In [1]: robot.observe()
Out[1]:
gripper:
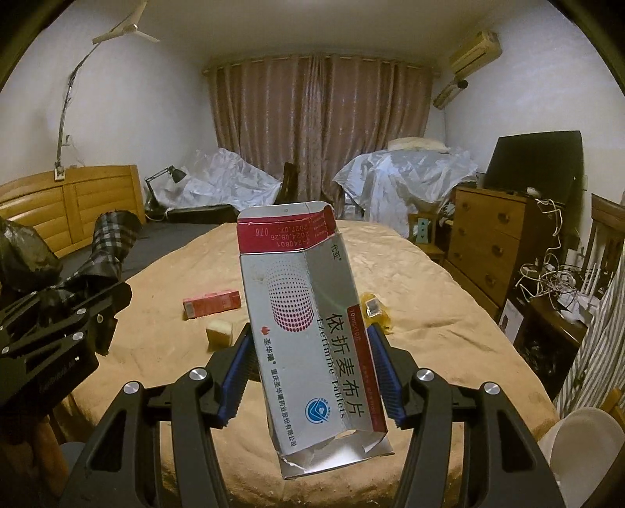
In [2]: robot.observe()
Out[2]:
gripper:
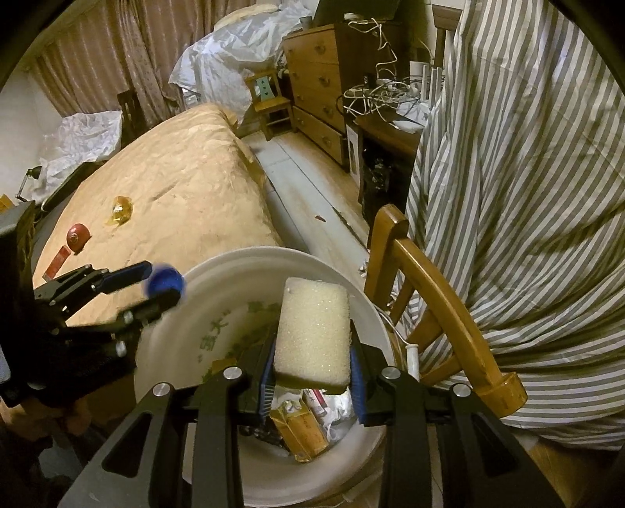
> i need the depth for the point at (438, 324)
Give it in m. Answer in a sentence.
The distance between the lens and the point at (438, 324) is 0.23 metres.
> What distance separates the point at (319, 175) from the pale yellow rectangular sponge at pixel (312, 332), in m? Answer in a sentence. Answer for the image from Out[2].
distance from the point at (319, 175) to the pale yellow rectangular sponge at pixel (312, 332) is roughly 1.32 metres
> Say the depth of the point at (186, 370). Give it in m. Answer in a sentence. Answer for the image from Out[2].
The range from the camera to the point at (186, 370) is 0.26 metres.
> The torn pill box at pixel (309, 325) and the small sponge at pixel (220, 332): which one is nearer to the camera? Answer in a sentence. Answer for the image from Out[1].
Of the torn pill box at pixel (309, 325) and the small sponge at pixel (220, 332), the one in front from the camera's view is the torn pill box.
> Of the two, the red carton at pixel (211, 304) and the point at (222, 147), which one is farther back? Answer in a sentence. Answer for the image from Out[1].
Of the red carton at pixel (211, 304) and the point at (222, 147), the more distant from the viewpoint is the point at (222, 147).
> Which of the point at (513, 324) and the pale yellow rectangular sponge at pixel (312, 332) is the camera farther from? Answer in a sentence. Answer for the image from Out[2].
Ranking the point at (513, 324) and the pale yellow rectangular sponge at pixel (312, 332) by depth, the farther comes out as the point at (513, 324).
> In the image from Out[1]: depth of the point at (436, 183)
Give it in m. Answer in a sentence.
The camera sees the point at (436, 183) at a depth of 1.75 metres.
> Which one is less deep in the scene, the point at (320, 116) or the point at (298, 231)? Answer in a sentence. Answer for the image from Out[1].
Between the point at (298, 231) and the point at (320, 116), the nearer to the camera turns out to be the point at (298, 231).
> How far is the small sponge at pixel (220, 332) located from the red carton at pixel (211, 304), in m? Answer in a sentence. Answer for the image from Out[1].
The direct distance between the small sponge at pixel (220, 332) and the red carton at pixel (211, 304) works out to 0.13 metres.
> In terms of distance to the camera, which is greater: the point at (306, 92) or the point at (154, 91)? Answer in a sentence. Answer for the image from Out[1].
Out of the point at (306, 92) and the point at (154, 91), the one further from the camera is the point at (306, 92).
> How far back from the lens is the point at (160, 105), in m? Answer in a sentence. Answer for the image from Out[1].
Measured from the camera, the point at (160, 105) is 1.52 metres away.
